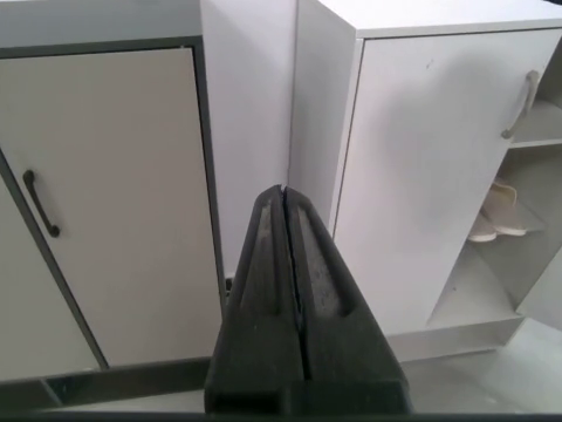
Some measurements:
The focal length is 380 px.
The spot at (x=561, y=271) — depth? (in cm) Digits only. 78.7
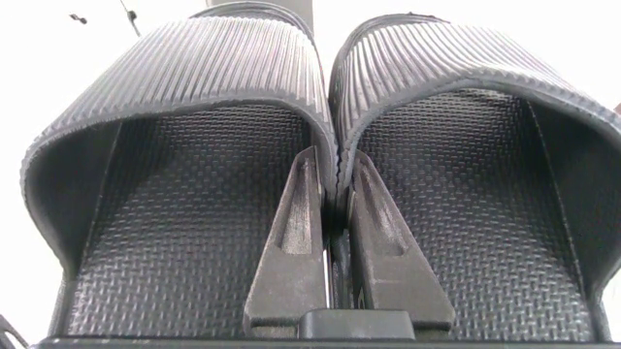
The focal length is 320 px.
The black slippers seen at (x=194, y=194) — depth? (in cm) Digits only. 12.2
